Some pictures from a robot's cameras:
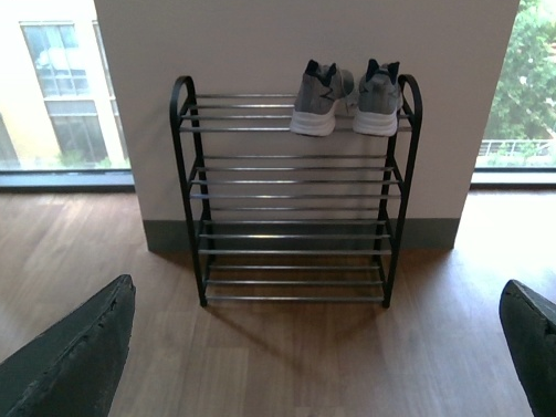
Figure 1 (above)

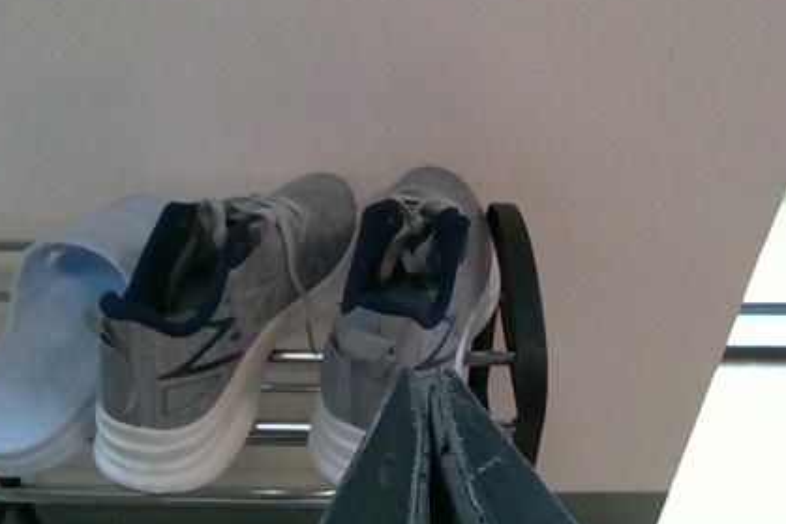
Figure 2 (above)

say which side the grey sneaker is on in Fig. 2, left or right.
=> left
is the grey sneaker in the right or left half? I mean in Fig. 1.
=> right
